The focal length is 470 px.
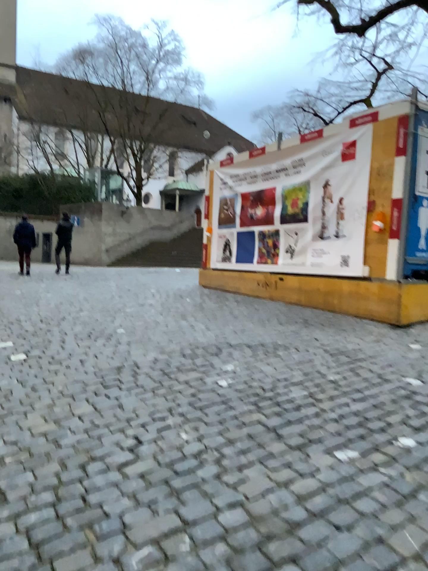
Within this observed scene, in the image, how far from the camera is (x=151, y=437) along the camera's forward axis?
9.07ft

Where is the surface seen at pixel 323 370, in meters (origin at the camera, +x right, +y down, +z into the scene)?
(0.93, 0.77, 3.97)

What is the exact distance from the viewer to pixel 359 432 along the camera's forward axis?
283 centimetres

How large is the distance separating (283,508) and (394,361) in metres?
2.50

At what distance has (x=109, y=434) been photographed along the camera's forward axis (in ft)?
9.13

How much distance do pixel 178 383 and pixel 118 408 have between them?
0.61 m

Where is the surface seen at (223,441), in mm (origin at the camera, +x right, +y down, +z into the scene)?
(57, 937, 2715)

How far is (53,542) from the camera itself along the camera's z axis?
1.87 meters

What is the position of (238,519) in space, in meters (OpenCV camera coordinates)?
(0.11, 1.03, 2.01)

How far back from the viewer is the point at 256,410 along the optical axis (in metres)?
3.16

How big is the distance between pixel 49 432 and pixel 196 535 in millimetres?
1288

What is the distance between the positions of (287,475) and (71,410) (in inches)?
60.3

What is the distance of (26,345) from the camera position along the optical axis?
459cm

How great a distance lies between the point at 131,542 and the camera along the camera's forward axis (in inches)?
73.4

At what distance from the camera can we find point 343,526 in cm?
197

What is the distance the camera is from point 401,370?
156 inches
